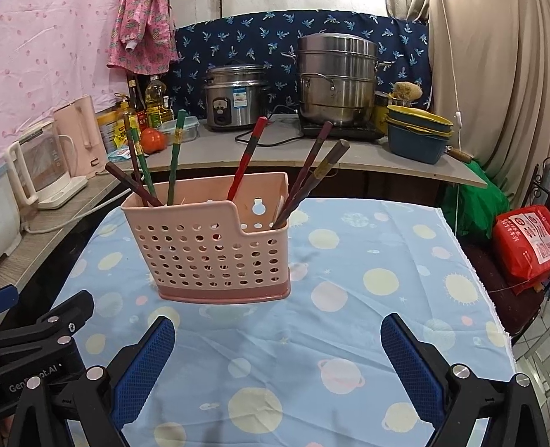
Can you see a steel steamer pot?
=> Yes
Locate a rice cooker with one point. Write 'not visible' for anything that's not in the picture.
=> x=235, y=98
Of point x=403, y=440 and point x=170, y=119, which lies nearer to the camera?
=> point x=403, y=440
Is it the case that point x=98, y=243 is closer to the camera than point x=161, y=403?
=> No
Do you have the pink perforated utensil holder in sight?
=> Yes
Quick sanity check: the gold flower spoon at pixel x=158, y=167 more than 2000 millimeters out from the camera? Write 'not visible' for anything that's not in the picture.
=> not visible
